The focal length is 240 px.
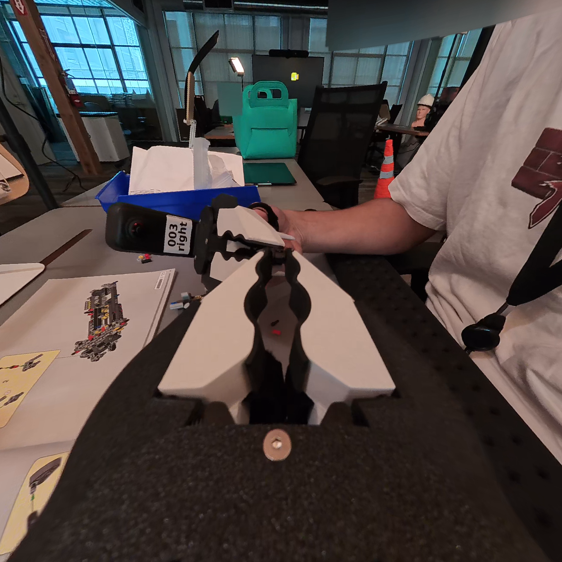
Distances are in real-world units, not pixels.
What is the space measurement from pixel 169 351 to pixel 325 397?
0.05 meters

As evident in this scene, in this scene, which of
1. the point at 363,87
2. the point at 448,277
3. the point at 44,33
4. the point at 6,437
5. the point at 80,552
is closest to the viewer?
the point at 80,552

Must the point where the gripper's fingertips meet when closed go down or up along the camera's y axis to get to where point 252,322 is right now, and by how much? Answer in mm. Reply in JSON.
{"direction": "down", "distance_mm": 30}

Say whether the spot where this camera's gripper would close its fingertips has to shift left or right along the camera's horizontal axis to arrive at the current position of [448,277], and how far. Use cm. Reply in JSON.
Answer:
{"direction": "right", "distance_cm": 24.3}

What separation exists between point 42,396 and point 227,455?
29.1 centimetres

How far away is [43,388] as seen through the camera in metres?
0.23

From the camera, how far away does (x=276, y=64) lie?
16.310ft

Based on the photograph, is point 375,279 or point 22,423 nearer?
point 22,423

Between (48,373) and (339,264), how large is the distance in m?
0.39

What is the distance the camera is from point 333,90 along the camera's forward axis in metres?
1.19

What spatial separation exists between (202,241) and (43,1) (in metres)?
7.35

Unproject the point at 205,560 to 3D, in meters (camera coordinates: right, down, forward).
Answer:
(-0.012, 0.043, 0.036)

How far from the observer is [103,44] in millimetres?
4755

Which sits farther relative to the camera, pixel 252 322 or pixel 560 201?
pixel 560 201

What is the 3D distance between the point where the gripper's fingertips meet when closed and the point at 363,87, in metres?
1.32

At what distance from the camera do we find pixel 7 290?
1.159 ft

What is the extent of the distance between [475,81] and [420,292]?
0.32m

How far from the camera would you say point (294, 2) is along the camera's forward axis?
15.221ft

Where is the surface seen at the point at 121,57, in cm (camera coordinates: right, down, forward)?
(-333.4, -466.1, 492.4)

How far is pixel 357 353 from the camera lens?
0.07 metres

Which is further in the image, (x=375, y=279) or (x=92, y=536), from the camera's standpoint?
(x=375, y=279)

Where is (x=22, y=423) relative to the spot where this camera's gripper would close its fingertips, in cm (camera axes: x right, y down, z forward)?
(-22.6, 13.9, 5.4)

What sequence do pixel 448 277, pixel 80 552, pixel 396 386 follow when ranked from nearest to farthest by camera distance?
pixel 80 552 → pixel 396 386 → pixel 448 277

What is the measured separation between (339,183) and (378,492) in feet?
3.46

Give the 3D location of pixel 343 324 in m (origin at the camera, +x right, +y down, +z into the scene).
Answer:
(0.023, 0.016, 0.086)

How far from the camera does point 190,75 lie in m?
1.17

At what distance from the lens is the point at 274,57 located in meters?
4.95
